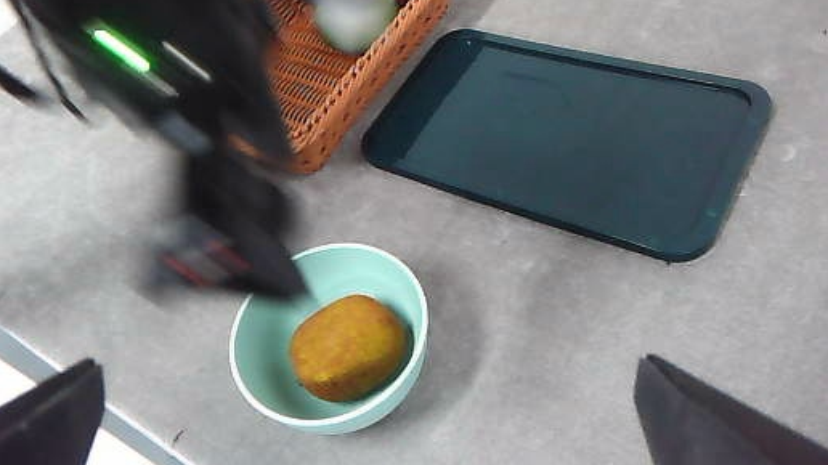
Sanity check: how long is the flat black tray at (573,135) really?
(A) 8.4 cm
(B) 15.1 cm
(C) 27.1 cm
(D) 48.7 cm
(C) 27.1 cm
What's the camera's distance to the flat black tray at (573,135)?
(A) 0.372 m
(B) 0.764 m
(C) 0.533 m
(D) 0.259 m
(C) 0.533 m
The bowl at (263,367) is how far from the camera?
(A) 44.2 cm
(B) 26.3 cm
(A) 44.2 cm
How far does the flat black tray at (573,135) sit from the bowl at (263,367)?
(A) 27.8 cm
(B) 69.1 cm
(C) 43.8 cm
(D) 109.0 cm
(A) 27.8 cm
